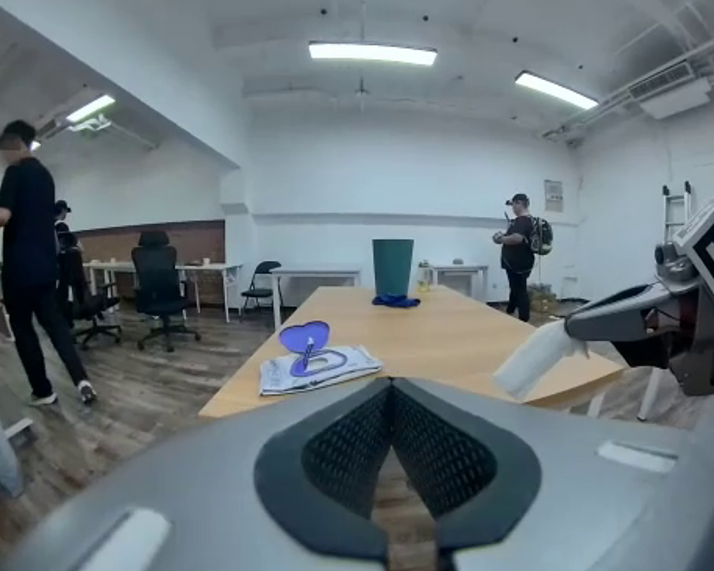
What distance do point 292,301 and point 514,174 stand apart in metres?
4.130

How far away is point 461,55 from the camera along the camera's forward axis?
1852mm

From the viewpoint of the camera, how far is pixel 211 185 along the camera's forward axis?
324.2cm

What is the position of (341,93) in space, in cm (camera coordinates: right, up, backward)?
(-29.0, 263.0, -265.3)

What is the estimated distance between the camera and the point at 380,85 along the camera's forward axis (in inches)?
101.84

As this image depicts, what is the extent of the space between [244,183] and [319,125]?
1380 mm

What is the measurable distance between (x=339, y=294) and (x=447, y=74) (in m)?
3.212

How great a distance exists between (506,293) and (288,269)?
338.6 centimetres

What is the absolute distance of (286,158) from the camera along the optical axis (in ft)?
10.292

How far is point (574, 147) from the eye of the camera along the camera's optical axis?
2927mm

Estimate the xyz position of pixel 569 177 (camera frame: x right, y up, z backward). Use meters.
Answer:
(3.920, 1.961, -3.044)

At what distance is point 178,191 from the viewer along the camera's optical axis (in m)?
3.237

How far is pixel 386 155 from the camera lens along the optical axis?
3.101 m

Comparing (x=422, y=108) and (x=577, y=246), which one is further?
(x=577, y=246)

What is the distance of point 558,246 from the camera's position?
129.25 inches

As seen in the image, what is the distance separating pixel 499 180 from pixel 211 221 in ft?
15.147

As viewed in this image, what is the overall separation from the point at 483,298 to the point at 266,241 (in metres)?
3.410

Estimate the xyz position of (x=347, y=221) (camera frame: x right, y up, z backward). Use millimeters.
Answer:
(-148, 932, -3355)

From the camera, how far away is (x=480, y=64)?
76.05 inches
